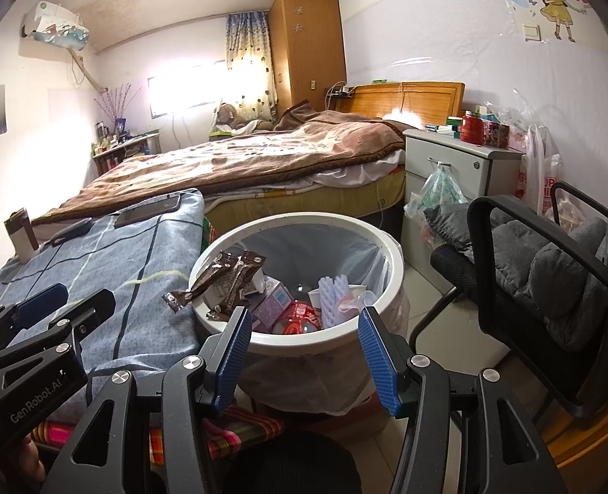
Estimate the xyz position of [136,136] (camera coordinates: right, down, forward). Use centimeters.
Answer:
(-191.3, -128.4, 223.8)

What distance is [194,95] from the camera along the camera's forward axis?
2.302 metres

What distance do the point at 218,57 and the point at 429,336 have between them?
3127 millimetres

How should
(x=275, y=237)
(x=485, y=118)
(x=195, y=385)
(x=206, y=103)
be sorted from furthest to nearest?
1. (x=206, y=103)
2. (x=485, y=118)
3. (x=275, y=237)
4. (x=195, y=385)

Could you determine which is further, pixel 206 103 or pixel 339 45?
pixel 206 103

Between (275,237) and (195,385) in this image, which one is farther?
(275,237)

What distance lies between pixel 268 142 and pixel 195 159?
1.670ft

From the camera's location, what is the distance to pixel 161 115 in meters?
2.283

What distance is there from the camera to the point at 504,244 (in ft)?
1.162

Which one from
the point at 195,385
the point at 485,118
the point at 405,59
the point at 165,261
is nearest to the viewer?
the point at 195,385

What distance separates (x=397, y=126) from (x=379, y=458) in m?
1.226

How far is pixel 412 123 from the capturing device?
1.227 meters

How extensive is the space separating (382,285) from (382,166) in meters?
0.765

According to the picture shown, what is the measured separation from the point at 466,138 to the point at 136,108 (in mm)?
3115

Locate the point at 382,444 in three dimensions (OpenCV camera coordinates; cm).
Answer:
(20.1, 49.5, 47.3)

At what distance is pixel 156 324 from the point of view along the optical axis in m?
0.205

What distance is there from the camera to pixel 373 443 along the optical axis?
1.573 ft

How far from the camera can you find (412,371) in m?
0.070

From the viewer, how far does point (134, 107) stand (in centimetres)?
209.8

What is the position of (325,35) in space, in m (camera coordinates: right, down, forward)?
(0.203, -1.943, 1.714)

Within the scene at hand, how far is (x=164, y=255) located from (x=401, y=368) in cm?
31.4

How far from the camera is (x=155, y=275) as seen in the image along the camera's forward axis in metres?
0.265

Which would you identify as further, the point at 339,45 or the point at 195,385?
the point at 339,45
